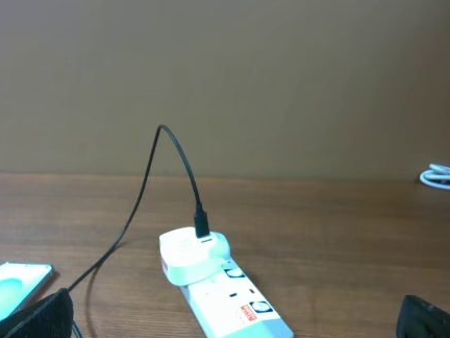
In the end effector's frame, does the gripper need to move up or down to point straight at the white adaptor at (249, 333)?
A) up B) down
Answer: B
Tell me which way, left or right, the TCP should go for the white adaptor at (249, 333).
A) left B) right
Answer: B
